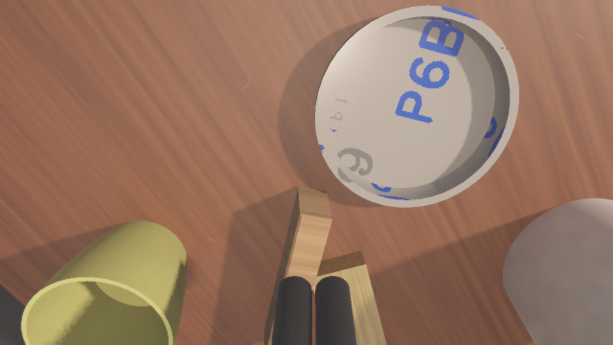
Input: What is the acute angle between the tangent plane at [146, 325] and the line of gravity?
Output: ~8°
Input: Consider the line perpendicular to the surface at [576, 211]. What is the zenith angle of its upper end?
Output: ~84°
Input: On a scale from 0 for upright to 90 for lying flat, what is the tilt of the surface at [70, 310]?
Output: ~7°
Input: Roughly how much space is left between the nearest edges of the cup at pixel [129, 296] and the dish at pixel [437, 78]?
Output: ~66 mm
